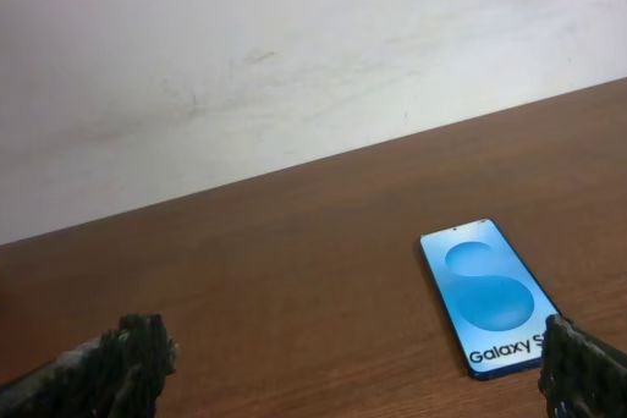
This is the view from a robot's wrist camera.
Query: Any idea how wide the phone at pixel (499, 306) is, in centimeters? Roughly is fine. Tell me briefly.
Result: Approximately 7 cm.
